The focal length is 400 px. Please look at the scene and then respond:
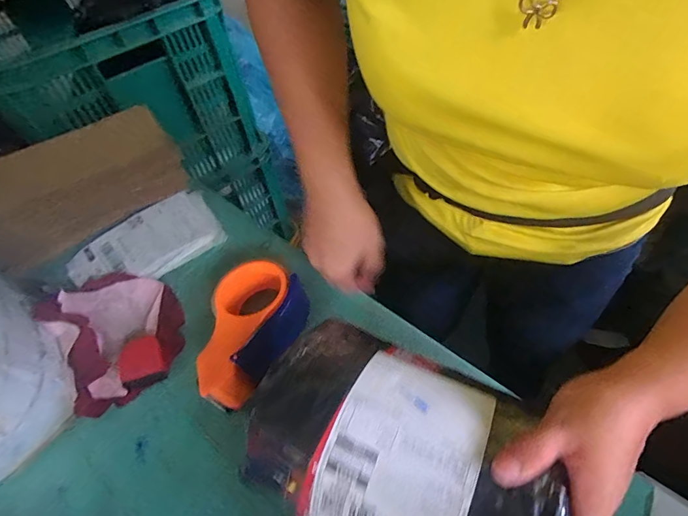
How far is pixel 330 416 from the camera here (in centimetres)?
28.2

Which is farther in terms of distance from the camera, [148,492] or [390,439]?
[148,492]

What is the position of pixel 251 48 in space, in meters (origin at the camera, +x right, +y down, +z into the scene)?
(-0.165, -0.384, 0.746)

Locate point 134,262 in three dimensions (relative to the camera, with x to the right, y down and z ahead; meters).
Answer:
(-0.270, 0.006, 0.545)

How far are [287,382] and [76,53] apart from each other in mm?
544

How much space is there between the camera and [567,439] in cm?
23.8

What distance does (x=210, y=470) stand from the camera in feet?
1.315

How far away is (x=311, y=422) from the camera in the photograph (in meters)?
0.284

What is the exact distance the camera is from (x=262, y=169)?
2.938 feet

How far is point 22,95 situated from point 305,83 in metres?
0.472

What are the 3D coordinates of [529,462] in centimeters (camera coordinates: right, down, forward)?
(11.5, 12.7, 23.7)

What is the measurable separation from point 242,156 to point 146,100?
0.713 feet

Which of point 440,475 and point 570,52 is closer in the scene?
point 570,52

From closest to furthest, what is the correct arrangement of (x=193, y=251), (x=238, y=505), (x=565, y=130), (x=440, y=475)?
1. (x=565, y=130)
2. (x=440, y=475)
3. (x=238, y=505)
4. (x=193, y=251)

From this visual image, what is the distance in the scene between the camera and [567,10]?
152 mm

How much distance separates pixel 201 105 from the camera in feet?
2.378

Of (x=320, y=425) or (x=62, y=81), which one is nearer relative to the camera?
(x=320, y=425)

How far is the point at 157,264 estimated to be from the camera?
0.537m

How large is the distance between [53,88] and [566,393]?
2.292 feet

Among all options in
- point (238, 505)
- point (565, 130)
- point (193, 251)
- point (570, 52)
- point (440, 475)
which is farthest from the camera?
point (193, 251)

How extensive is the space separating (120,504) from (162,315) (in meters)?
0.194

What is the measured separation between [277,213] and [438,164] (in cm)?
74.8

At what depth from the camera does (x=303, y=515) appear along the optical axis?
29.0 centimetres
